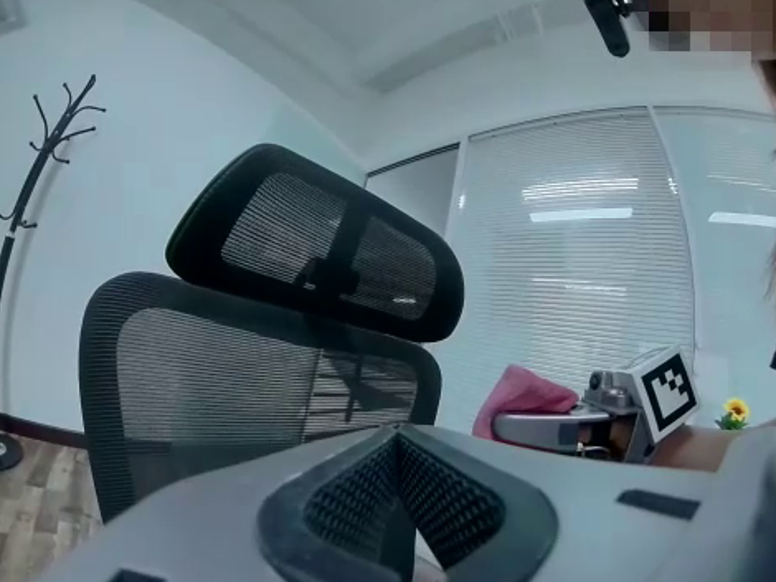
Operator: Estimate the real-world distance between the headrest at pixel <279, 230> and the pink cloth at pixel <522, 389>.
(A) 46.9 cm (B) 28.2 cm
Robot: (B) 28.2 cm
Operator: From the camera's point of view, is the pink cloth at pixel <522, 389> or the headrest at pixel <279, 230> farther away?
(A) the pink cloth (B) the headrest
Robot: (B) the headrest
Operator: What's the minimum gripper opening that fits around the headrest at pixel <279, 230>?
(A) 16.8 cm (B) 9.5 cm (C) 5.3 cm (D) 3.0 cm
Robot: (A) 16.8 cm
